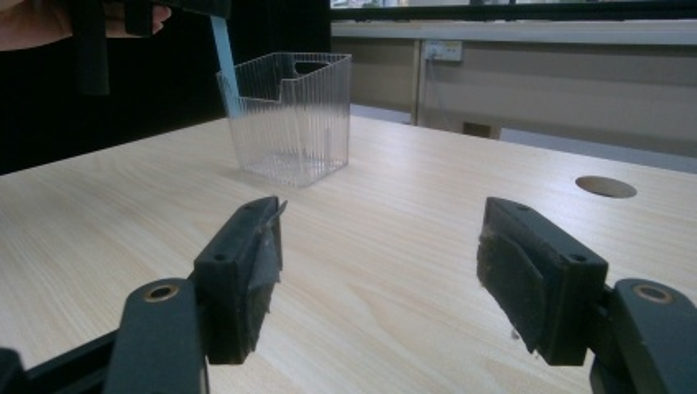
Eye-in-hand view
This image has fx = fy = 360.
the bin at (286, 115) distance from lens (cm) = 32.3
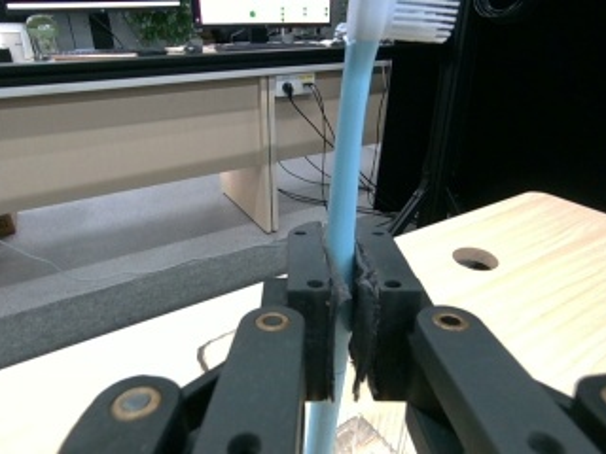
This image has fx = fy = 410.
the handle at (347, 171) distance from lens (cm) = 8.9
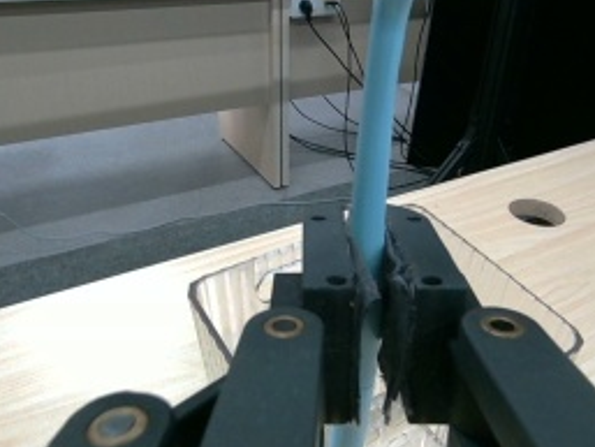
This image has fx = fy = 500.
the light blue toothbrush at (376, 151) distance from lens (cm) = 8.7
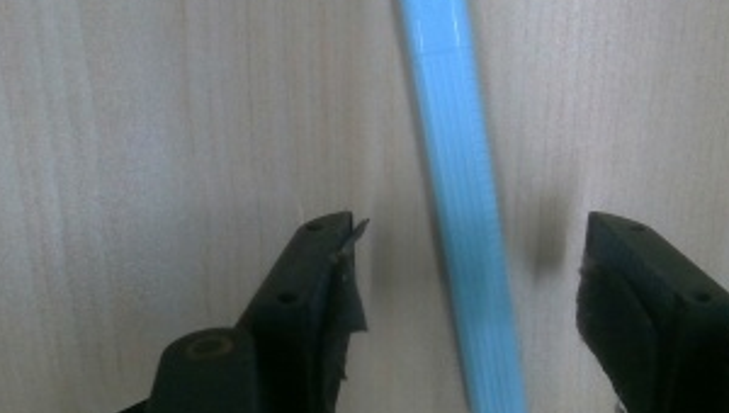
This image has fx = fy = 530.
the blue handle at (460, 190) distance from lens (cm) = 11.0
